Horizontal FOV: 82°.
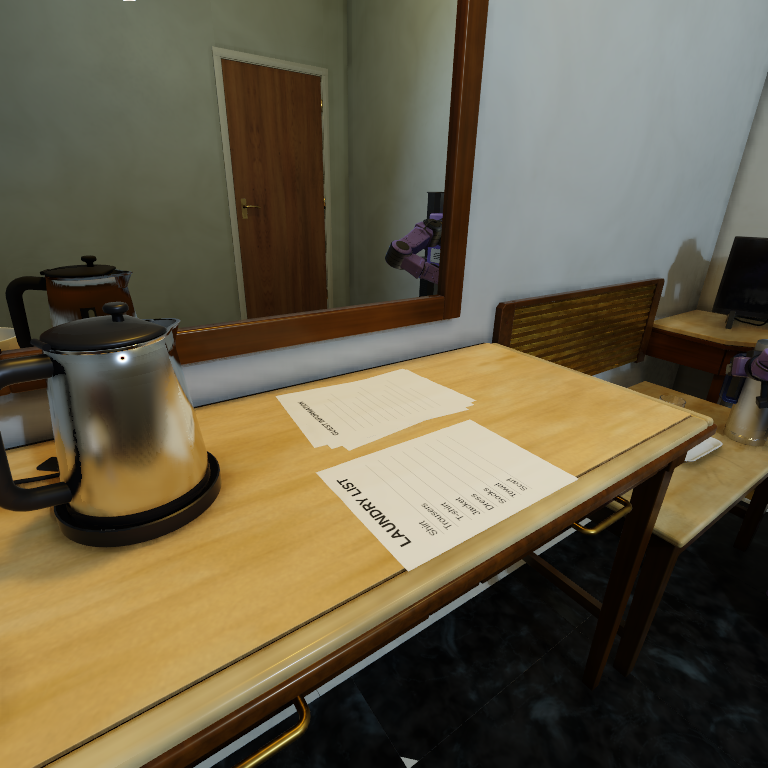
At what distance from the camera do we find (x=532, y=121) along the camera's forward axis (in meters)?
1.030

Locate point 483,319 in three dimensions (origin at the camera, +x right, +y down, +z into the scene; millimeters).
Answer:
(262, -170, 1162)

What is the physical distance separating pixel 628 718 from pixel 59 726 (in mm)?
1207

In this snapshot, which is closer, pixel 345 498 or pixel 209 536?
pixel 209 536

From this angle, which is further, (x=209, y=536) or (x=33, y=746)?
(x=209, y=536)

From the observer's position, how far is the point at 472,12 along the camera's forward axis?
32.30 inches

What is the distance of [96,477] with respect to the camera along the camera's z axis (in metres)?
0.456

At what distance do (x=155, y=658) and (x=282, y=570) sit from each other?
0.127 m

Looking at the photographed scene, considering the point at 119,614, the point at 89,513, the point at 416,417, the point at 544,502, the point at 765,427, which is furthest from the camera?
the point at 765,427

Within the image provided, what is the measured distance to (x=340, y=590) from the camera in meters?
0.428

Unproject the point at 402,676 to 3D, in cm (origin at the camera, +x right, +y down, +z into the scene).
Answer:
(4.7, 73.9, 111.3)

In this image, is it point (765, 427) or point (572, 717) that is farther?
point (765, 427)

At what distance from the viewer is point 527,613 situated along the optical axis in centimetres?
129.0

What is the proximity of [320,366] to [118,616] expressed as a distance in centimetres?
58.9

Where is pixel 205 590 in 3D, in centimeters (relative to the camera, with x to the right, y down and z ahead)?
(-17.2, 19.9, 42.5)

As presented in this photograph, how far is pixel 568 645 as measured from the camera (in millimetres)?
1200

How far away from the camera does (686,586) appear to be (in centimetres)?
139.4

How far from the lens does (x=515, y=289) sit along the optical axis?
3.920ft

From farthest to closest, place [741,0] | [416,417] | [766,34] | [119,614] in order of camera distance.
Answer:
[766,34], [741,0], [416,417], [119,614]

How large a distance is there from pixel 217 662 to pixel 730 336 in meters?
1.829

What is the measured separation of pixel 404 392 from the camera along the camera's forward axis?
2.835 ft

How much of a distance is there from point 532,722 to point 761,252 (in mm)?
1667

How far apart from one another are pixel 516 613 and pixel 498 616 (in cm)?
5.7
